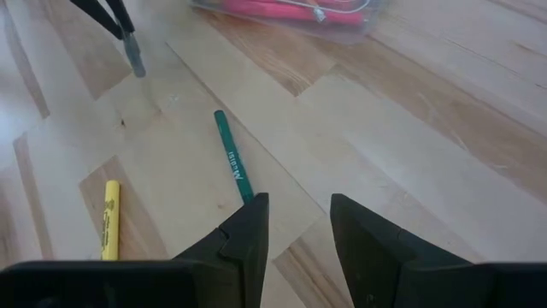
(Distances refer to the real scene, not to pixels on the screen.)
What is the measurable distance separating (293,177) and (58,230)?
186mm

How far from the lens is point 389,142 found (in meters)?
0.18

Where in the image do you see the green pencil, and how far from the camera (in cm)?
[232, 158], 19.9 cm

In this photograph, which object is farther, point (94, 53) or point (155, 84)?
point (94, 53)

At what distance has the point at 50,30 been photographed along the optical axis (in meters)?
0.34

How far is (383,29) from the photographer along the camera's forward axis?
0.724 ft

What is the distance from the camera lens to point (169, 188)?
0.20 metres

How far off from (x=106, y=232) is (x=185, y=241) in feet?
0.19

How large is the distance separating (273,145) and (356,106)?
0.07 meters

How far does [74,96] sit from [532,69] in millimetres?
381

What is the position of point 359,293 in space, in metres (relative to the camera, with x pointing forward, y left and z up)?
(0.080, -0.024, -0.040)

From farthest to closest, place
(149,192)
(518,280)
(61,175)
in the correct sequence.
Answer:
(61,175) → (149,192) → (518,280)

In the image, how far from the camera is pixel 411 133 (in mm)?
179

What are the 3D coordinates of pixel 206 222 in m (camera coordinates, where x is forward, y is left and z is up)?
(0.187, 0.046, -0.044)

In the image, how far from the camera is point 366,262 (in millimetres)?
75

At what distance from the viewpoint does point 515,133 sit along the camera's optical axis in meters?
0.16

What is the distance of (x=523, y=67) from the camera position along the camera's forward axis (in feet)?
0.59
